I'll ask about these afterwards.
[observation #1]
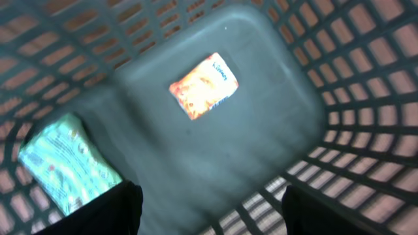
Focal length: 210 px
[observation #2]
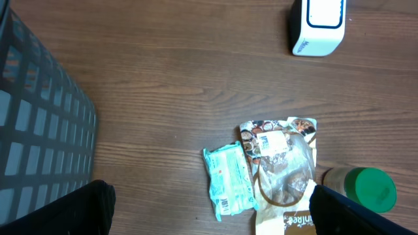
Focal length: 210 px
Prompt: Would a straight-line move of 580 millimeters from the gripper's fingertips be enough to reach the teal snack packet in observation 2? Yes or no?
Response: Yes

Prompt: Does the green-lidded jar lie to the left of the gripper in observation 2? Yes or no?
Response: No

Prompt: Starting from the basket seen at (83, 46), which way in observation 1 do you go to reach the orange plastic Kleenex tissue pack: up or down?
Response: Down

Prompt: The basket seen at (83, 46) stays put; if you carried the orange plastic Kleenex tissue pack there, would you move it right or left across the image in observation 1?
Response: Left

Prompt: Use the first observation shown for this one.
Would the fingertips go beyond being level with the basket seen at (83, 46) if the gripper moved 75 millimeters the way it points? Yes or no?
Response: No

